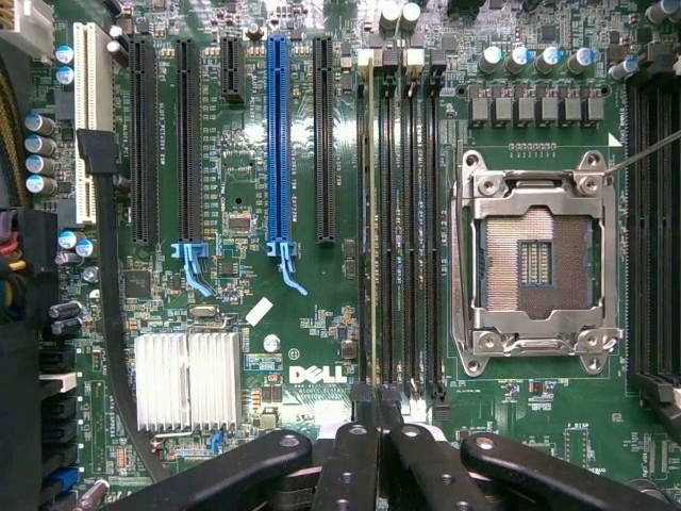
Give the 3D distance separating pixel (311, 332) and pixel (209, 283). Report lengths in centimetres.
5.2 centimetres

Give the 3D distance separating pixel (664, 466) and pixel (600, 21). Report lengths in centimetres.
21.1 centimetres

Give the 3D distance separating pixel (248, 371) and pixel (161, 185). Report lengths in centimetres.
9.5 centimetres

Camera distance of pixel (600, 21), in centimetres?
19.3 centimetres

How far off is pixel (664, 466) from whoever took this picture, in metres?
0.196 metres

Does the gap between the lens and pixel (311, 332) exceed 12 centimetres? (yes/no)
yes

